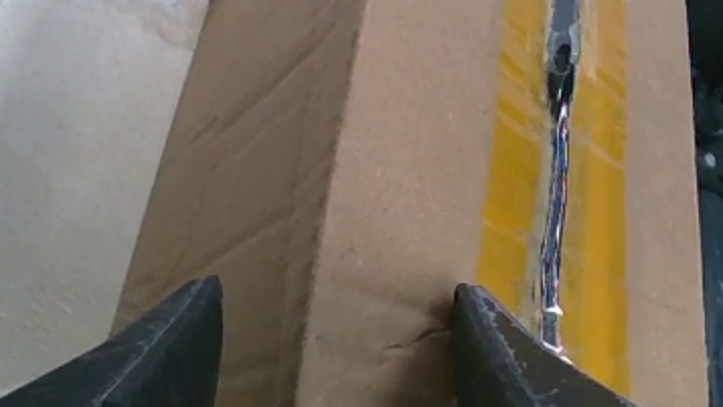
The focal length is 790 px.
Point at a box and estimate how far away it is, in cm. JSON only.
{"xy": [357, 160], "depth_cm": 14.9}
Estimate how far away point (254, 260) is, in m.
0.17
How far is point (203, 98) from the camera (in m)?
0.26
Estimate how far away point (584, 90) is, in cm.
19.7
